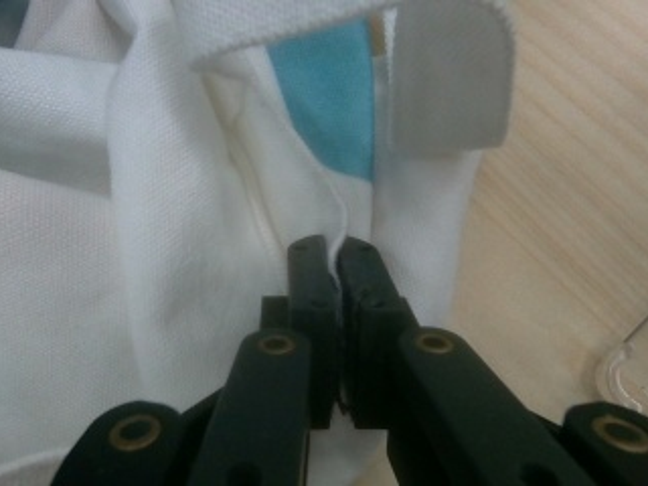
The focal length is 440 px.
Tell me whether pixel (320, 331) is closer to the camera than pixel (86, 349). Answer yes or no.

yes

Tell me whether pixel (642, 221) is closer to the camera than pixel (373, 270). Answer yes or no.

no

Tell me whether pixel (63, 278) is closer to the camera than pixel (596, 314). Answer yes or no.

yes

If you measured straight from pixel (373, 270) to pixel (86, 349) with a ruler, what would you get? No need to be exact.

0.07 m

